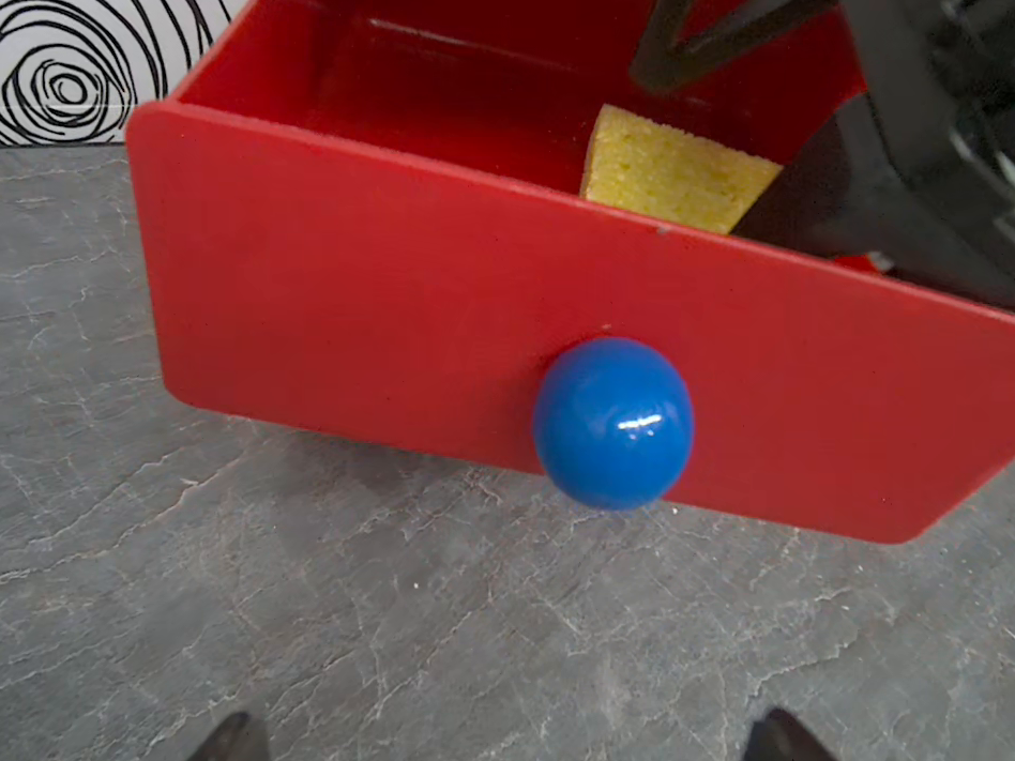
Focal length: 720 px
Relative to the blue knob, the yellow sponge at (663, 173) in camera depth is farther.
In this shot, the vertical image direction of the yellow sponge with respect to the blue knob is up.
